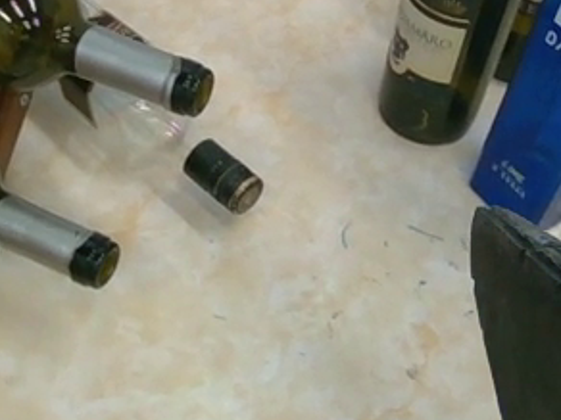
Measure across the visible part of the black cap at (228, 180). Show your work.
Real span: about 5.2 cm
Edge pixels: (193, 151), (255, 203)
Span in pixels = sqrt((255 - 193)^2 + (203 - 151)^2) = 81 px
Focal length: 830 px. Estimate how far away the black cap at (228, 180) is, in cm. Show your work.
Distance = focal length * real span / span in pixels = 830 * 5.2 / 81 = 53.3 cm
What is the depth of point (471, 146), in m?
0.612
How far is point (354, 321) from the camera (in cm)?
51.3
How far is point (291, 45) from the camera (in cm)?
67.9
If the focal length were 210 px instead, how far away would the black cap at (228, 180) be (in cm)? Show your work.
Distance = focal length * real span / span in pixels = 210 * 5.2 / 81 = 13.5 cm
